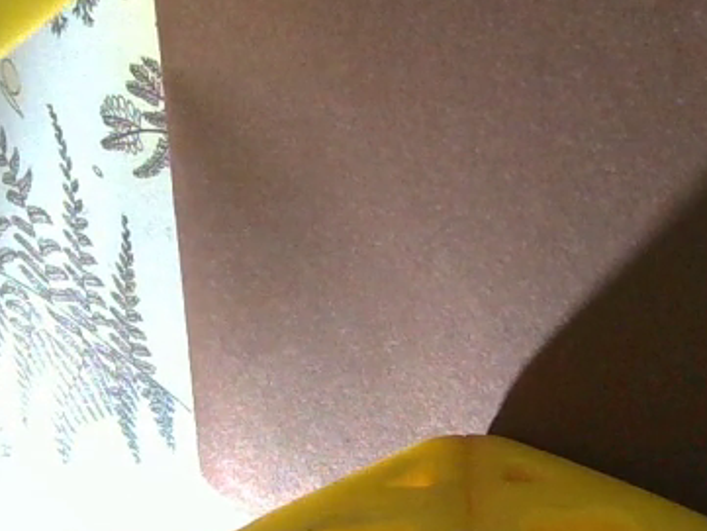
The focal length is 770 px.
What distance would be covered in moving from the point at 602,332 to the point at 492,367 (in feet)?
0.054

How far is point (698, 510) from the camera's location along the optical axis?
0.243 feet

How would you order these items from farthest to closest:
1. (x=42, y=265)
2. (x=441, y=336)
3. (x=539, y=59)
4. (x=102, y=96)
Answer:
1. (x=42, y=265)
2. (x=102, y=96)
3. (x=441, y=336)
4. (x=539, y=59)

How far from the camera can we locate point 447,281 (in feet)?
0.289

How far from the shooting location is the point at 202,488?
15.5cm

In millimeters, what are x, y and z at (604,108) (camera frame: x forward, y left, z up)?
(66, -23, 14)

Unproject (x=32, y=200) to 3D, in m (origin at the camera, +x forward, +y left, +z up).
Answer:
(0.171, 0.067, 0.014)

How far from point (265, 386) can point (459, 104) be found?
0.064 meters

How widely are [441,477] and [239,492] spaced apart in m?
0.072

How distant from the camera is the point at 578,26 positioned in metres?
0.065

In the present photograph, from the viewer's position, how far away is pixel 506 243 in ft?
0.262

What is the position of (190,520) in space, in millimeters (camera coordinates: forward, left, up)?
(164, 32, -50)

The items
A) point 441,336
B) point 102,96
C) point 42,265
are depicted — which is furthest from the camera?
point 42,265

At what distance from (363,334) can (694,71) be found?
57 millimetres

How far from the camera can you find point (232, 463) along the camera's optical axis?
0.470 ft

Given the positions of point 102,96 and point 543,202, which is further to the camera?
point 102,96

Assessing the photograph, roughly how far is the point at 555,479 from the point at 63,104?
0.368 feet

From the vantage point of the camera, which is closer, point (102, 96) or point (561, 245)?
point (561, 245)

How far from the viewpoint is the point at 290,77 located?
0.314 ft

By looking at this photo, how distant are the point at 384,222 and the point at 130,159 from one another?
0.199 ft

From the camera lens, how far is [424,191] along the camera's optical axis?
0.086 m

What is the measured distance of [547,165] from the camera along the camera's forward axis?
0.238 ft

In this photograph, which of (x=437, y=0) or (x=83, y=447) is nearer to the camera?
(x=437, y=0)
